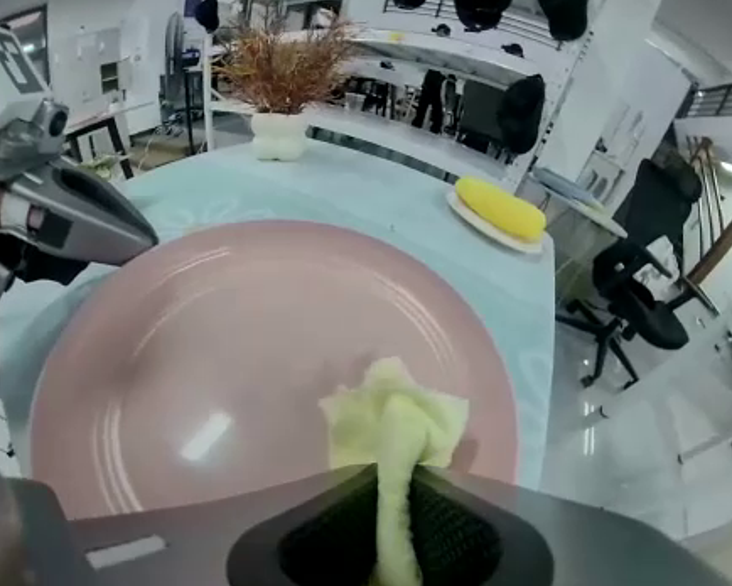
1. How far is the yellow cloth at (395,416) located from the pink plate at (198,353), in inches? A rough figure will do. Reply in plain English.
Straight-line distance, the yellow cloth at (395,416) to the pink plate at (198,353): 5 in.
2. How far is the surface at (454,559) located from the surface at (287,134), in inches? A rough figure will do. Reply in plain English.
Straight-line distance, the surface at (454,559) to the surface at (287,134): 21 in.
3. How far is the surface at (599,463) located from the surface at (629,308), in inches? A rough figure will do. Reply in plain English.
Straight-line distance, the surface at (599,463) to the surface at (629,308): 28 in.
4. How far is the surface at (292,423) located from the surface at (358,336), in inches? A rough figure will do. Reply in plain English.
Straight-line distance, the surface at (292,423) to the surface at (358,336): 3 in.
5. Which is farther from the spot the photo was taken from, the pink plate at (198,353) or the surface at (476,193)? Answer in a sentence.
Between the pink plate at (198,353) and the surface at (476,193), the greater distance from the camera belongs to the surface at (476,193).
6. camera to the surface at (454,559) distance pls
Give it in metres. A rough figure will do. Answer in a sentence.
From where the picture was taken, the surface at (454,559) is about 0.05 m away.
